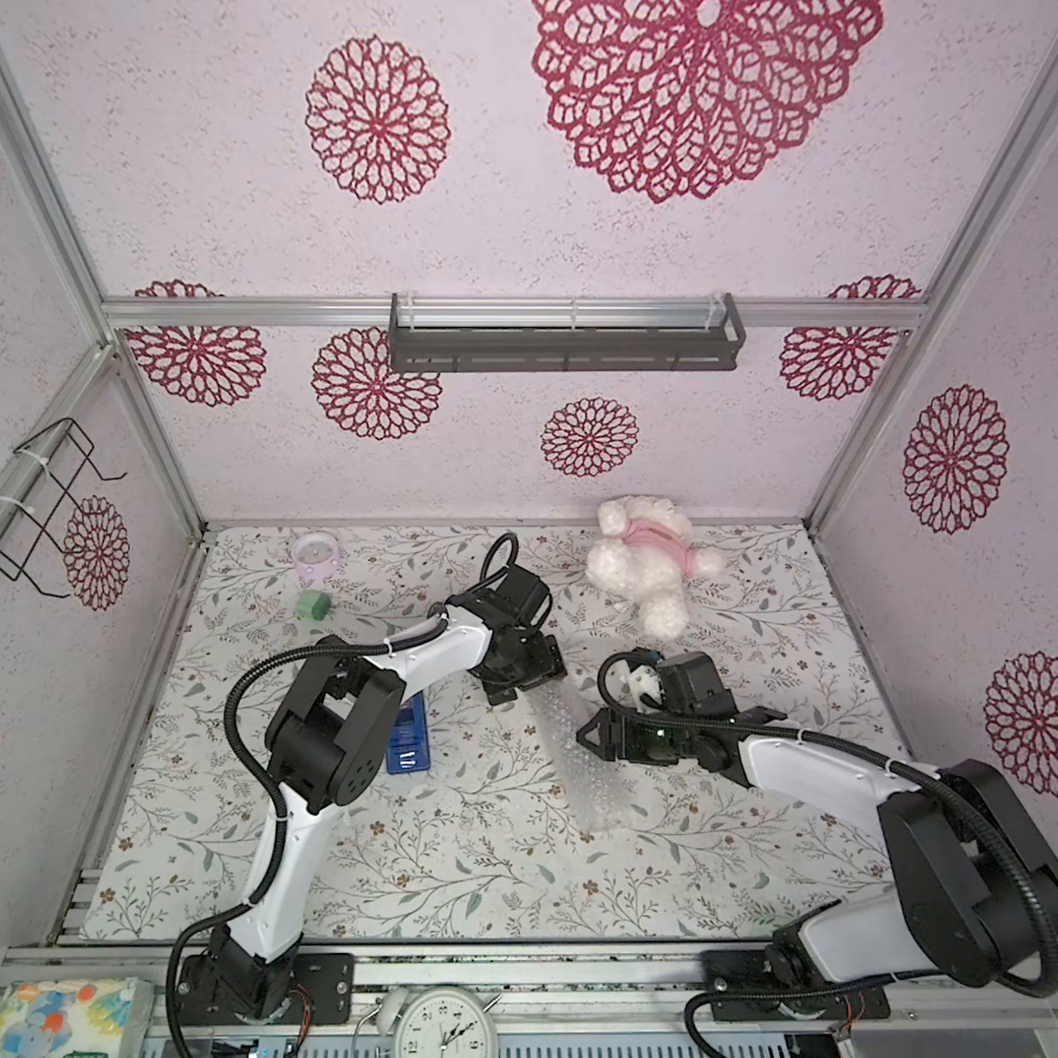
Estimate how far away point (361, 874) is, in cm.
84.3
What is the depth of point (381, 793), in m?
0.911
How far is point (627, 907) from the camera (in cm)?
81.5
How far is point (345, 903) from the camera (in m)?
0.820
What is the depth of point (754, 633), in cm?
108.3
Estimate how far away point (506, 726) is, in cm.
97.6
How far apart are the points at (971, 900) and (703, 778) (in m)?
0.486
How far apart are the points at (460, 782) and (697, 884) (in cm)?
33.2
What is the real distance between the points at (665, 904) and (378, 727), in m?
0.495
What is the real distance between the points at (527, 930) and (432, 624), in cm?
41.3
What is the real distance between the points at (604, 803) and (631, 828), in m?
0.075
